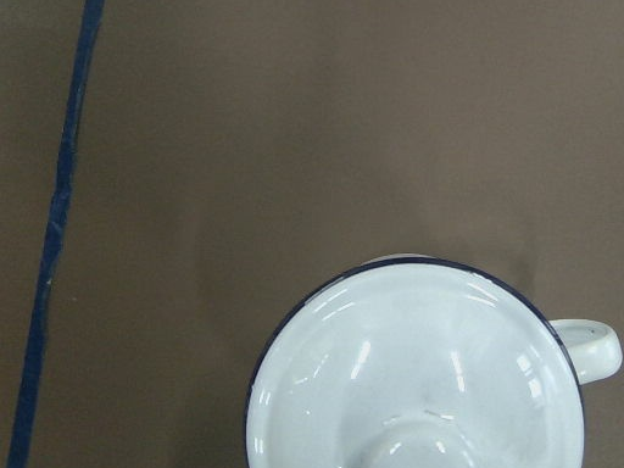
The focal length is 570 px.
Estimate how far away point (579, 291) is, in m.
0.283
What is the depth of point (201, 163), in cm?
28.6
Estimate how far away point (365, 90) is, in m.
0.287
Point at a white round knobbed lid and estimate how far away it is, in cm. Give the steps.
Pixel: (440, 393)
Edge pixels: (258, 366), (570, 366)
Apparent span = 570 − 258 = 312 px
True span ≈ 10.2 cm
Distance = focal length × true span ÷ apparent span = 570 × 10.2 ÷ 312 = 18.6 cm
